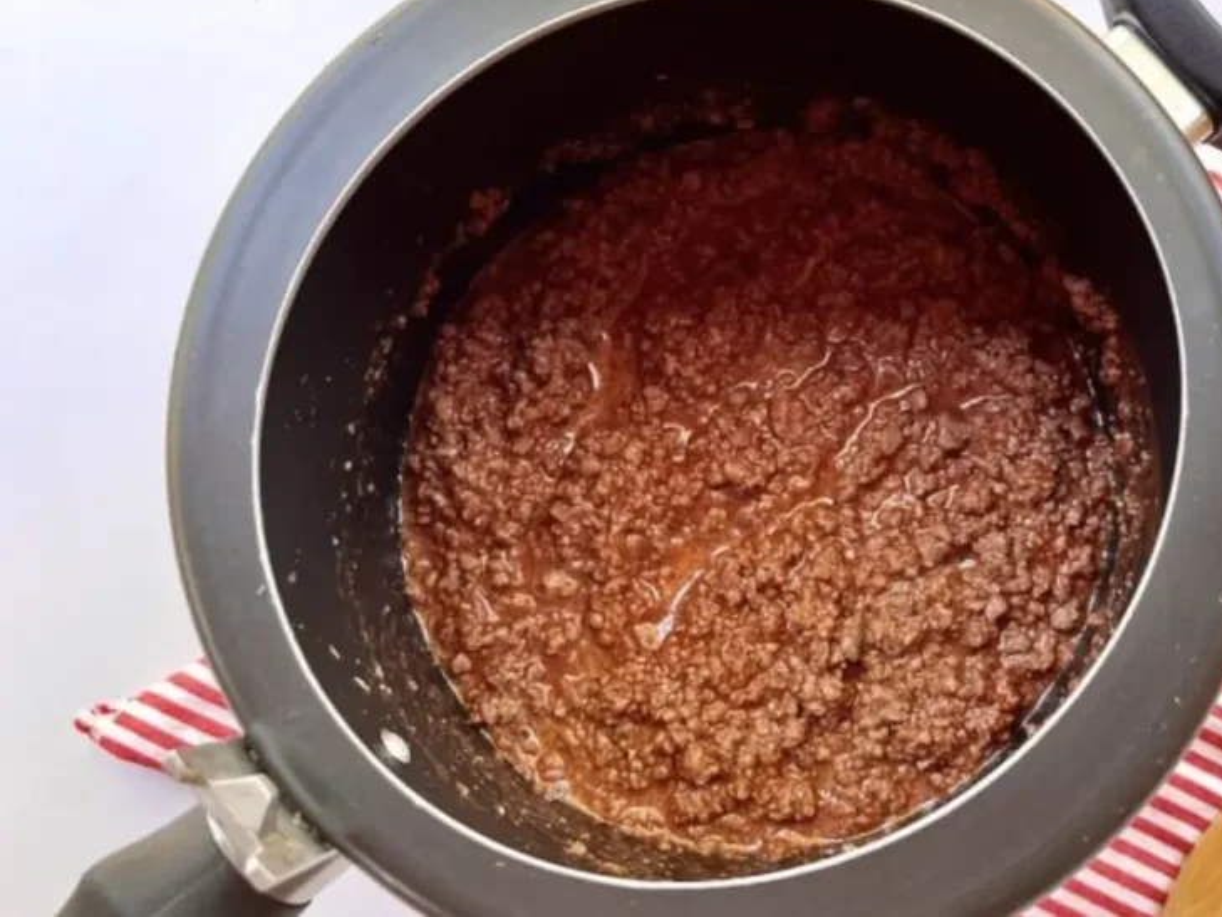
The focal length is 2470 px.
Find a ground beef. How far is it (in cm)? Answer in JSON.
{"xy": [771, 485], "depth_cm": 50.8}
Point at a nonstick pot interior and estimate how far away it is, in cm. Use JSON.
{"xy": [421, 233], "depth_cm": 49.7}
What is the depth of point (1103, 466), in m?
0.501
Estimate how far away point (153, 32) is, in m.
0.557
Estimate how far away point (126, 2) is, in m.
0.558
